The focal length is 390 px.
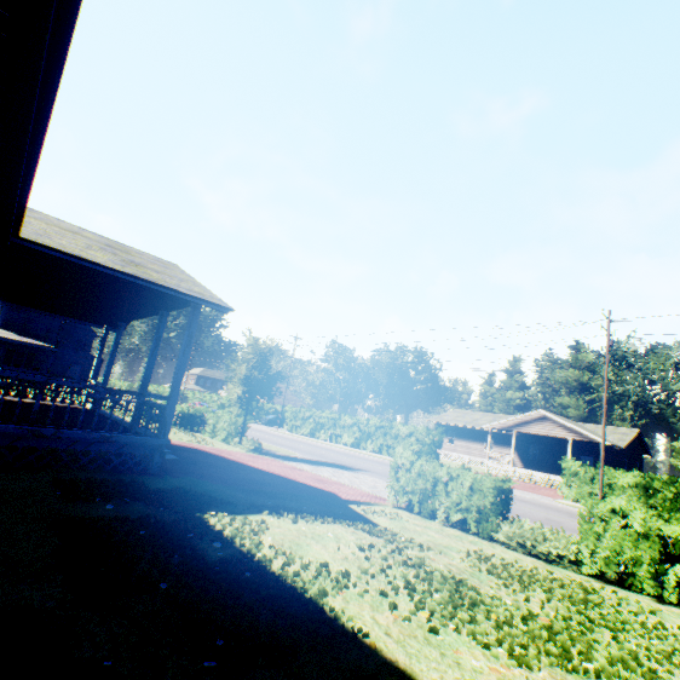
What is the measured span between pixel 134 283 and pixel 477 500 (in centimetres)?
1090

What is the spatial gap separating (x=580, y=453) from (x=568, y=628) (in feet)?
125

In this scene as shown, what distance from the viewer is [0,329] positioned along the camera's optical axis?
41.8 meters

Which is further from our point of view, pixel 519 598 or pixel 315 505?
pixel 315 505

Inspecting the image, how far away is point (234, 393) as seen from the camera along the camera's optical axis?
75.3 ft

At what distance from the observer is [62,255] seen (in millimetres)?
7793

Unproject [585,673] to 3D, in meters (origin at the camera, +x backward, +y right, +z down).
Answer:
(-3.49, 2.32, 3.16)

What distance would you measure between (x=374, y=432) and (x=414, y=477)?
83.6 feet

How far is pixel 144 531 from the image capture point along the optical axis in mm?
5189

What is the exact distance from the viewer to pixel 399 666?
322 centimetres

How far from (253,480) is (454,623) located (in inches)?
338

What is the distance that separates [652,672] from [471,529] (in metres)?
7.74

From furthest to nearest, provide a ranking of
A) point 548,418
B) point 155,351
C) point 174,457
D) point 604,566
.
point 548,418, point 174,457, point 155,351, point 604,566

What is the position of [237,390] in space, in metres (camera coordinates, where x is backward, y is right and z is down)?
(-22.36, -5.78, 2.93)

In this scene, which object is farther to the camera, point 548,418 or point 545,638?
point 548,418

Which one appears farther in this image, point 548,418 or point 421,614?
point 548,418

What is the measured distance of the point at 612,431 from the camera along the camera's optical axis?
37500 mm

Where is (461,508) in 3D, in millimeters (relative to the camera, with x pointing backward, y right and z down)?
(-11634, 3763, 5222)

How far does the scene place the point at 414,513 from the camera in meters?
13.1

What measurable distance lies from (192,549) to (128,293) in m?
7.64

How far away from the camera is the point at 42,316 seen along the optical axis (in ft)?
147

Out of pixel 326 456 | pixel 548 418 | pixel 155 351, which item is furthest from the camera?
pixel 548 418

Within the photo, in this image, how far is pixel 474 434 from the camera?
44.9 m
